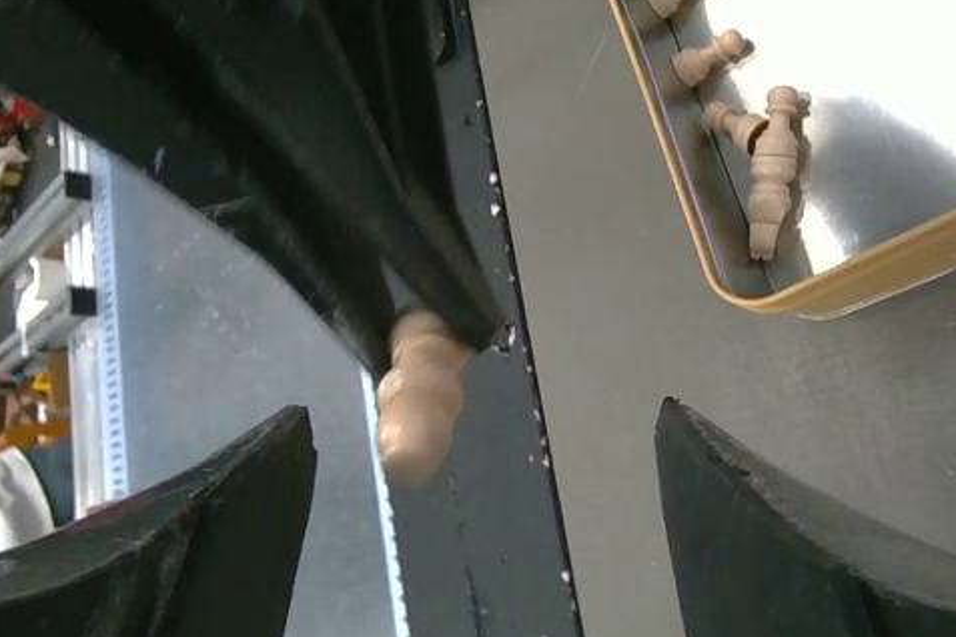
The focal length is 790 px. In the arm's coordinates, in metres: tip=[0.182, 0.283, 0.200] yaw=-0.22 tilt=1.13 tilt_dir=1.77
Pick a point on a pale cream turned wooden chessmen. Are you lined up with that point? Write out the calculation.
Pale cream turned wooden chessmen: pixel (419, 393)
Spot straight below the gripper: (487, 421)
Gap right in the picture ≈ 0.003 m
Gap up in the picture ≈ 0.005 m
Picture right, in the arm's axes = (cos(yaw), sin(yaw)) = (cos(-0.22), sin(-0.22)) = (0.976, -0.218)
Picture up, in the arm's axes = (-sin(yaw), cos(yaw)) = (0.218, 0.976)
Move = gap right * picture right + gap up * picture up = 0.003 * (0.976, -0.218) + 0.005 * (0.218, 0.976) = (0.004, 0.004) m
Goal = tip + move = (0.182, 0.283) + (0.004, 0.004) = (0.186, 0.287) m
Length of the move = sqrt(0.004^2 + 0.004^2) = 0.006 m
Lined up (within 0.02 m)? 0.006 < 0.02, so yes
